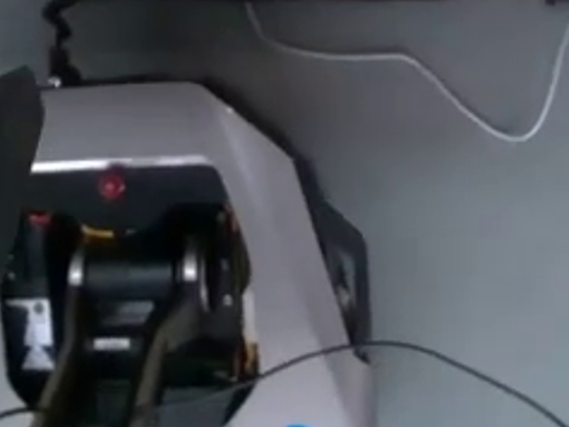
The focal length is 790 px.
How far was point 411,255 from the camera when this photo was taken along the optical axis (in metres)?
1.177

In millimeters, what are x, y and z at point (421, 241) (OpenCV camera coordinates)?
(202, 38, 1172)

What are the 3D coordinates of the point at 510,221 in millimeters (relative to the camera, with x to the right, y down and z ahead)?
(329, 10, 1155)

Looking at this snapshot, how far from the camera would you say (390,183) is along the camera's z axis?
1.165 metres

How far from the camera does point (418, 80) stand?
1.140 metres

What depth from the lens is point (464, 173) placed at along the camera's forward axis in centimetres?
115.2

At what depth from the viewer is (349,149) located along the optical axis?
1.164 m

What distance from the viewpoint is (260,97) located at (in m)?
1.166

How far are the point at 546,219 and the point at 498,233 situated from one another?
0.235 ft

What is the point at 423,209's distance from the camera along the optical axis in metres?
1.165

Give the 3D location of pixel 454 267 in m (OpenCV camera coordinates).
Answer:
(0.251, 0.077, 1.172)

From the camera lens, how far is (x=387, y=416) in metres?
1.219

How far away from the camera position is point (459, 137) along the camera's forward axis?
1.145 meters
